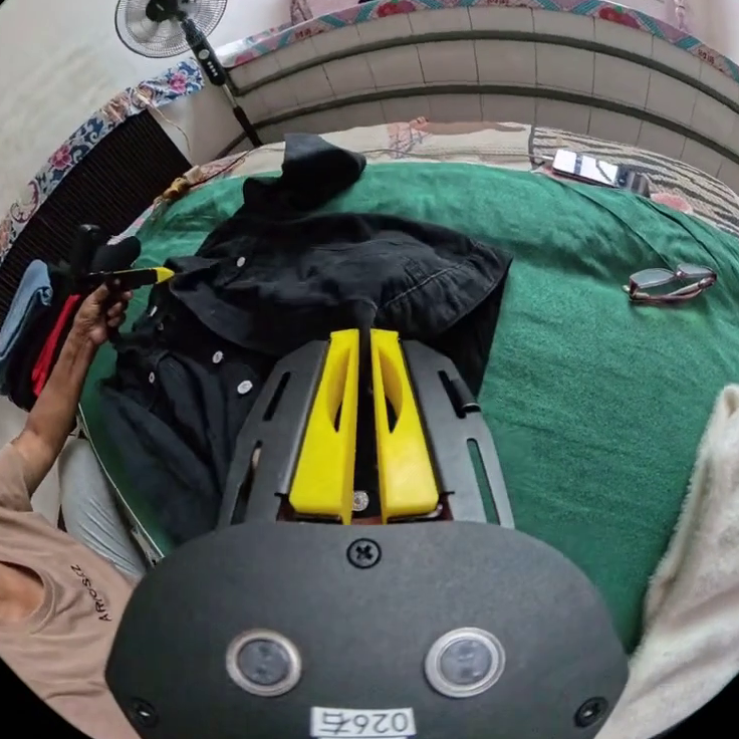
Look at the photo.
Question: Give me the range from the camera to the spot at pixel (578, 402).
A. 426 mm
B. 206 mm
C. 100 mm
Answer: B.

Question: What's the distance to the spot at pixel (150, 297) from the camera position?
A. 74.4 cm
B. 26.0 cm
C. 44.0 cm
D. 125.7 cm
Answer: C.

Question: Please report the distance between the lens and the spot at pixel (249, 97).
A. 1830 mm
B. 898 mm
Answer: B.

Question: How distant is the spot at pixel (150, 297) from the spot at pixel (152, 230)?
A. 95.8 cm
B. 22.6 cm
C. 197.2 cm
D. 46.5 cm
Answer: D.

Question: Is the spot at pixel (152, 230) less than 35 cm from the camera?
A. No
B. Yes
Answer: A.

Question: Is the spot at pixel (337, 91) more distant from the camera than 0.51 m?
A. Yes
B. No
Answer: A.

